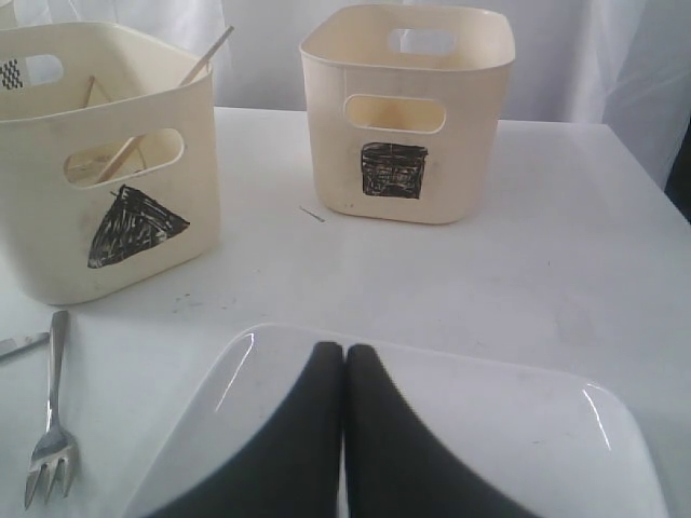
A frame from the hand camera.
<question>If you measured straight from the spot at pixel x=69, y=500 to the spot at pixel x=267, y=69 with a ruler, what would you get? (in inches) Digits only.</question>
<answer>24.9</answer>
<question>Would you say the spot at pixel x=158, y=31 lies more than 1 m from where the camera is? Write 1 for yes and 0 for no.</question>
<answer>0</answer>
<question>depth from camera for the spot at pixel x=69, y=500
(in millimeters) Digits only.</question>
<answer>282</answer>
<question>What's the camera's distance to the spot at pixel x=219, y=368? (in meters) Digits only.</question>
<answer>0.347</answer>
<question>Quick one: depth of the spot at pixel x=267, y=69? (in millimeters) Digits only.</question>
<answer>781</answer>
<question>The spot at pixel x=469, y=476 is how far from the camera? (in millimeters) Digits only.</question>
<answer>71</answer>
